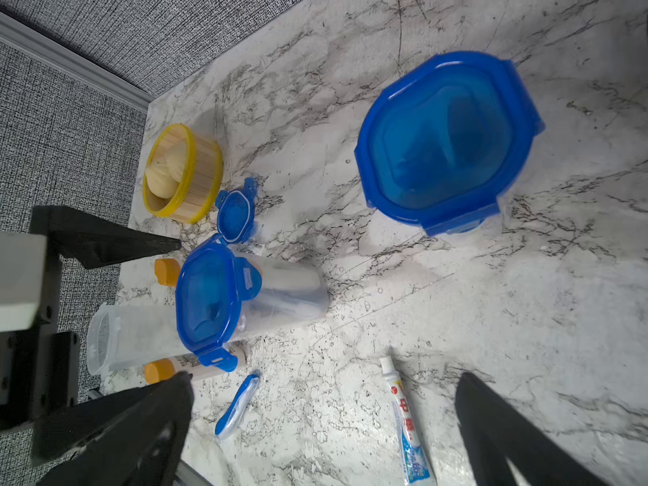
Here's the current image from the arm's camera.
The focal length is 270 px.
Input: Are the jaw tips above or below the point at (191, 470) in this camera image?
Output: The jaw tips appear above the point at (191, 470) in the camera image.
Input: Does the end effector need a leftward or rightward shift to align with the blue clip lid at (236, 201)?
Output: Left, I think.
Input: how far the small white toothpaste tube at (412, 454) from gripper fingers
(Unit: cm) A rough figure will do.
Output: 20 cm away.
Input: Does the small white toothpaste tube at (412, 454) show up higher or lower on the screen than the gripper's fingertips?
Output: The small white toothpaste tube at (412, 454) is lower in the picture.
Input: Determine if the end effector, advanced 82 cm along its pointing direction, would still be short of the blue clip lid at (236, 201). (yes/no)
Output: no
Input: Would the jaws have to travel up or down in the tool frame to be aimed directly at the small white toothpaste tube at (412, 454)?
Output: Move down.
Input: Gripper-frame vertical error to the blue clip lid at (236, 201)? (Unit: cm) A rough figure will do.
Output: Shift 7 cm down.
